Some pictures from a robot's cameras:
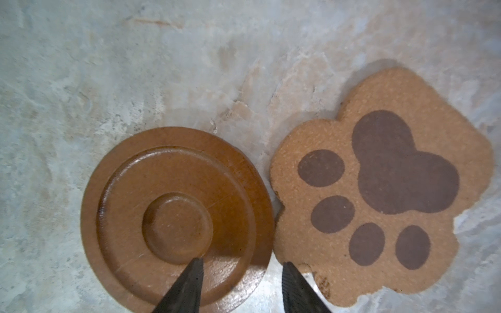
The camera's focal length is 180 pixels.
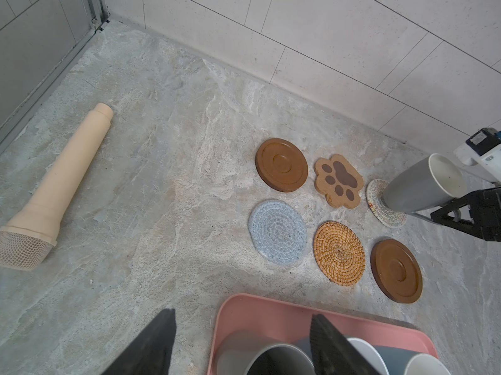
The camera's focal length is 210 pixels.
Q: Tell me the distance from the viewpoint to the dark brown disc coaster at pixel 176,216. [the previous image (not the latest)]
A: 10.3 cm.
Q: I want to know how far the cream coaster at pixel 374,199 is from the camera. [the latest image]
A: 46.7 cm.
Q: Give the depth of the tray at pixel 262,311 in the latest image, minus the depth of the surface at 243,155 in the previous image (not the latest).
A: 19.9 cm.
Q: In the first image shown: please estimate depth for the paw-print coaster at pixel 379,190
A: 9.9 cm.
